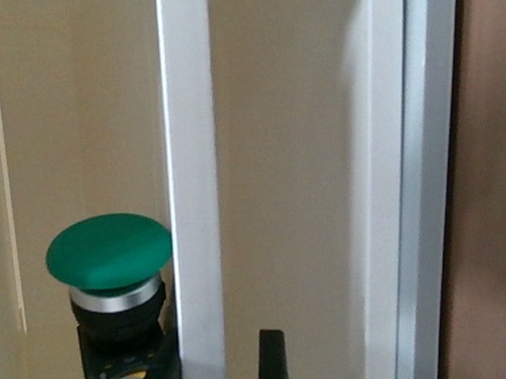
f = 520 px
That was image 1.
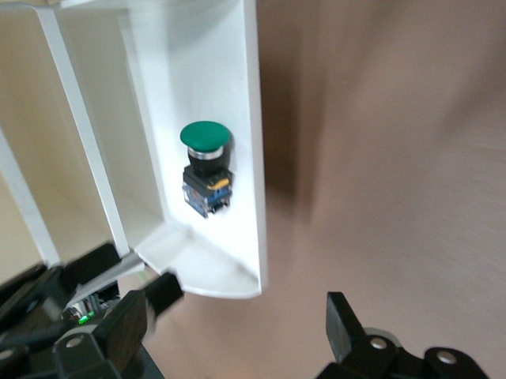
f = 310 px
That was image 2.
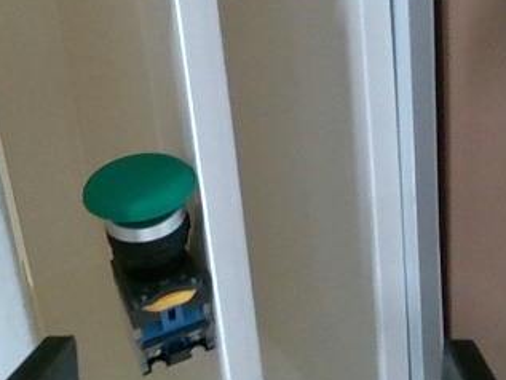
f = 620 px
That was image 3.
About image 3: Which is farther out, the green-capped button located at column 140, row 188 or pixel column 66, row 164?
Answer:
It's pixel column 66, row 164.
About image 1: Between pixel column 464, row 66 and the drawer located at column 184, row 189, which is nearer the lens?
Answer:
Pretty sure it's the drawer located at column 184, row 189.
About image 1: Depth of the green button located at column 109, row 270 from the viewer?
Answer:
The camera is 6.1 inches from the green button located at column 109, row 270.
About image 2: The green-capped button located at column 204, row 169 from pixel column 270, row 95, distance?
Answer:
~4.7 inches
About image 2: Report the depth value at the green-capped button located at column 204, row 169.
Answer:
Estimated at 9.7 inches.
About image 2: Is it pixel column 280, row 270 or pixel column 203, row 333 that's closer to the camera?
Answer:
Closer: pixel column 280, row 270
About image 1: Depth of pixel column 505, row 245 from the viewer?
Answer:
The depth is 6.0 inches.
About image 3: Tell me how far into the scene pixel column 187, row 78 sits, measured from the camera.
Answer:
Roughly 7.4 inches.
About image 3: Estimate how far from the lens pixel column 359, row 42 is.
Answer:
Looks like 8.5 inches.
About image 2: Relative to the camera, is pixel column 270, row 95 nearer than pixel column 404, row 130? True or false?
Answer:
false
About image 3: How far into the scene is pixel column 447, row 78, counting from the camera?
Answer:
Close to 8.5 inches.
